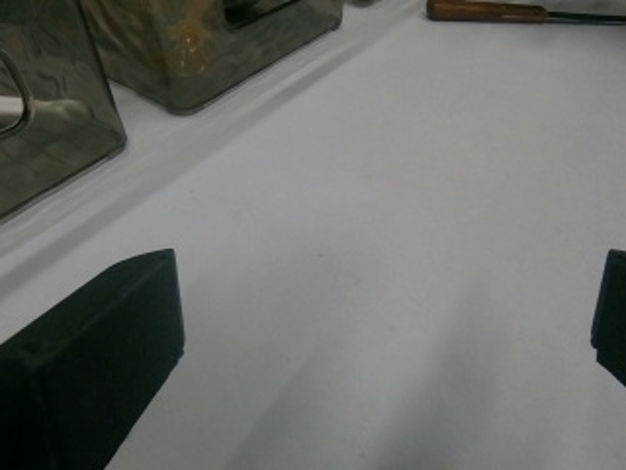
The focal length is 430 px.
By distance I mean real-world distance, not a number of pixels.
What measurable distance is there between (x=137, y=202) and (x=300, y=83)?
0.12 meters

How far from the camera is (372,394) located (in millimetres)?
135

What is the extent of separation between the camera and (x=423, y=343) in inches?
5.77

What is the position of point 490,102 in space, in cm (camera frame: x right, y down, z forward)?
(10.7, -8.0, 24.8)

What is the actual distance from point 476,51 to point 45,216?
275 millimetres

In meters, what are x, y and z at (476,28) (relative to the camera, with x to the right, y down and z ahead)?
(0.125, -0.157, 0.312)

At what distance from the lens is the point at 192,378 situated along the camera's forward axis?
13.7 centimetres

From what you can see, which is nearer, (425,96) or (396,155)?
(396,155)

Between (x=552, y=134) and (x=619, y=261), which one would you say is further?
(x=552, y=134)

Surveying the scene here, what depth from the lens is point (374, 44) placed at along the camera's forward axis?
11.24 inches

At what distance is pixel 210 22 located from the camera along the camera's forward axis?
0.665ft

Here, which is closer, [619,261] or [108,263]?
[619,261]

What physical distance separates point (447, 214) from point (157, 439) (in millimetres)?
139

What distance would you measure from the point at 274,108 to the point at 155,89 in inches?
2.34

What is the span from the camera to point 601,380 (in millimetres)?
139

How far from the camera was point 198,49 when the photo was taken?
0.673ft

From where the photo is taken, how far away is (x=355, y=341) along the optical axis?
0.15 meters
